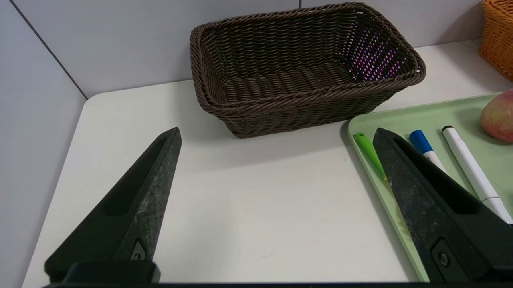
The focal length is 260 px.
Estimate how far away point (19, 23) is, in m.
0.362
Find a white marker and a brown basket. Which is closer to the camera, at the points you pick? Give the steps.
White marker: at (483, 188), depth ≈ 30.9 cm
Brown basket: at (298, 68), depth ≈ 47.7 cm
Compare the depths: 30.9 < 47.7
Closer: white marker
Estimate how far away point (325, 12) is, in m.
0.420
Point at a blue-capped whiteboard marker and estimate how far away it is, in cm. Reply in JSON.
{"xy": [417, 138], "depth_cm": 36.1}
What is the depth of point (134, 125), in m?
0.431
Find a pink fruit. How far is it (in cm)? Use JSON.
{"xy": [497, 111], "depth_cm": 34.2}
